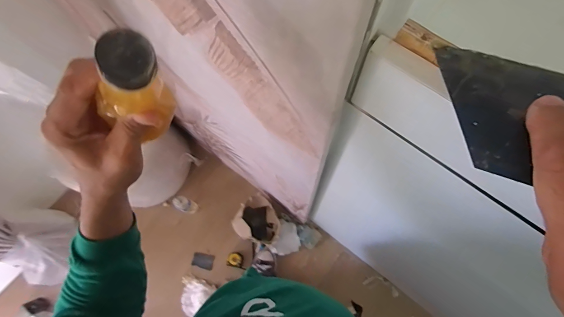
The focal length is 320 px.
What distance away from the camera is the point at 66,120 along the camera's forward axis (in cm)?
24.6

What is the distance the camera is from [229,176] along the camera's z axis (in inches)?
60.63

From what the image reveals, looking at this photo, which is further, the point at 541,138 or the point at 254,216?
the point at 254,216

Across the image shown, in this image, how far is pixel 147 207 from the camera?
142.5cm

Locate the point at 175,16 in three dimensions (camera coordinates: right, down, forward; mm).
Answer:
(-147, -197, 436)

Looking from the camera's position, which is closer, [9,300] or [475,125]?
[475,125]

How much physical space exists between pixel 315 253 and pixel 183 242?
61.4cm

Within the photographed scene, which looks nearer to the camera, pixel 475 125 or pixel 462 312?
pixel 475 125

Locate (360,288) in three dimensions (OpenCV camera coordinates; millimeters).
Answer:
(344, 572, 1383)

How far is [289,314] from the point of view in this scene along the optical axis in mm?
405

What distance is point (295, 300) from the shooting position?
44.3cm

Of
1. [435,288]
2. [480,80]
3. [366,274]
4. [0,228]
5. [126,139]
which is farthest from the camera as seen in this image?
[435,288]

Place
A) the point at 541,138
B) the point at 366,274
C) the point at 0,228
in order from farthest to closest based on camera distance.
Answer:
the point at 366,274, the point at 0,228, the point at 541,138

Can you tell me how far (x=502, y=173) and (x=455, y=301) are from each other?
1.68m

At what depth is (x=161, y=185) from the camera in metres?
1.41

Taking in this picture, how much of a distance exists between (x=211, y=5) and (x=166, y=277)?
4.452ft

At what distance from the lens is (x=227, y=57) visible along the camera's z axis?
1.433 feet

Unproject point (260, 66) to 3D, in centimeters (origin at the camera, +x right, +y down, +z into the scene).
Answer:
(-2.7, -11.5, 39.1)

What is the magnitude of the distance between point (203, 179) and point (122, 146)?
1.32m

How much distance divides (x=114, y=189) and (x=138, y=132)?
3.06 inches

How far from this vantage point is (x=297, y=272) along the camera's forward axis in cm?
145.1

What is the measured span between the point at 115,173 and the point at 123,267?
163 millimetres

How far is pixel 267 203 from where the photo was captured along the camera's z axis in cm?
137.8
